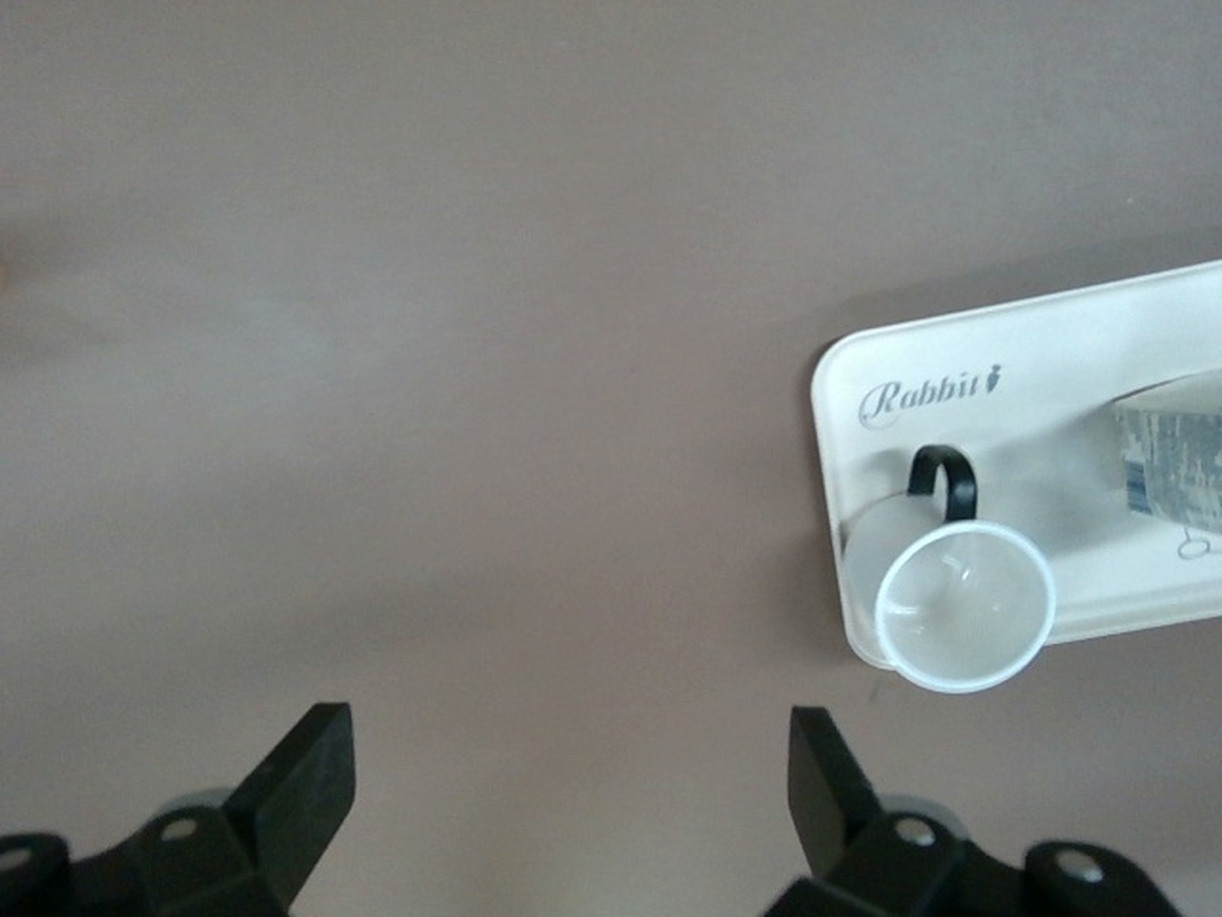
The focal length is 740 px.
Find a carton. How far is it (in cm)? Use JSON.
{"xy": [1169, 459], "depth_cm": 39.6}
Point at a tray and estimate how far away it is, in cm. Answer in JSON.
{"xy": [898, 381], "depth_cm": 45.0}
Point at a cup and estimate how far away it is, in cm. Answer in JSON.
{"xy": [965, 608], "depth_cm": 46.8}
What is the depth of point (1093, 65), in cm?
41.1
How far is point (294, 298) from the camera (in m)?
0.455
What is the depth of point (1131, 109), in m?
0.415
